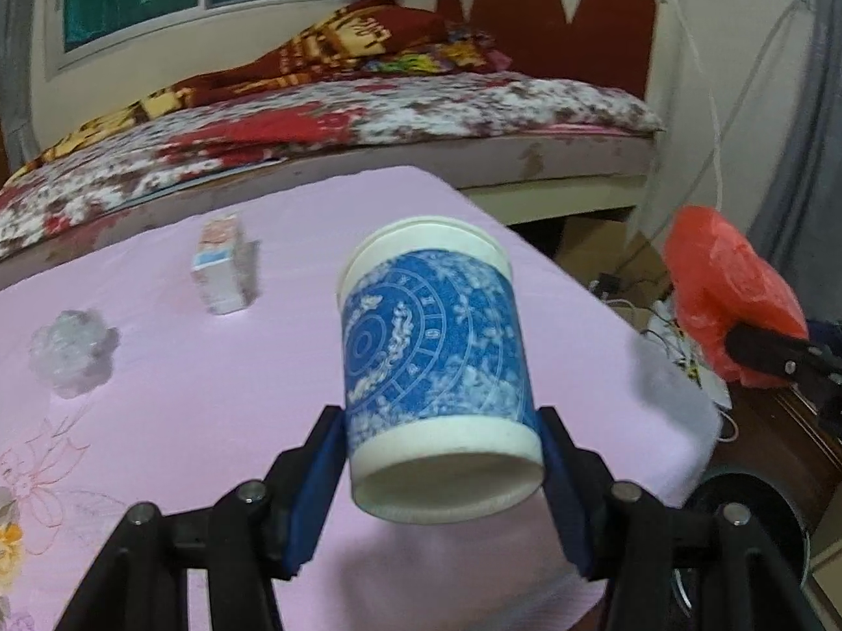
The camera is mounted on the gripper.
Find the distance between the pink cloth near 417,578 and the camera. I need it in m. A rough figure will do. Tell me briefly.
Around 0.16 metres.

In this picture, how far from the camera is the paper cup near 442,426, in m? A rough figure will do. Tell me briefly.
Depth: 0.09 metres.

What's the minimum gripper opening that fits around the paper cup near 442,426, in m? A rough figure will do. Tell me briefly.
About 0.05 metres, judging by the image.

